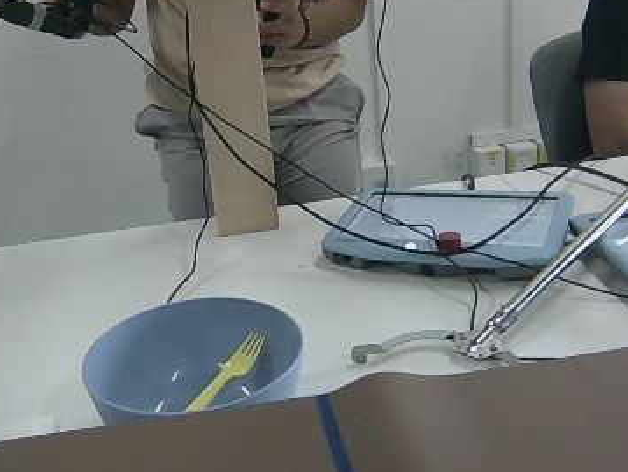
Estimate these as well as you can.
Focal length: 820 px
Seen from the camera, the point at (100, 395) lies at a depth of 673 mm.
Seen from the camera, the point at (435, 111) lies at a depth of 2633 mm.
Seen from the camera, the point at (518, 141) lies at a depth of 2717 mm.
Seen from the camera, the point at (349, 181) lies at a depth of 1519 mm.
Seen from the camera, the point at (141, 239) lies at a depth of 1226 mm.
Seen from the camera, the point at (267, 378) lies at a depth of 758 mm.
